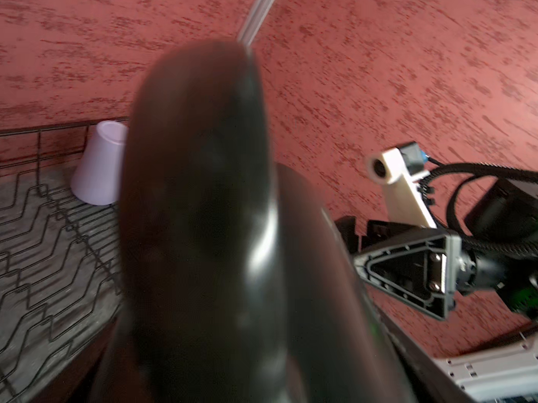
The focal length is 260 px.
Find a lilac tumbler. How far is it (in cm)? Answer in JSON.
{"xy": [94, 181], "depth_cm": 46.0}
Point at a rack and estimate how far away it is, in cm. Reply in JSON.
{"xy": [0, 255], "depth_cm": 36.4}
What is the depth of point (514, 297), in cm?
26.8
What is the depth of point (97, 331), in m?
0.37
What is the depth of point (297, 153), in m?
0.79
